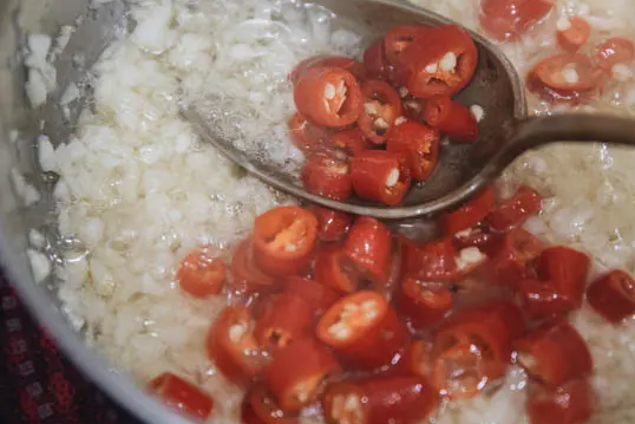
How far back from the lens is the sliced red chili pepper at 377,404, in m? 0.239 metres
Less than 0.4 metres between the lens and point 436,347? yes
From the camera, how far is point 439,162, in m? 0.278 metres
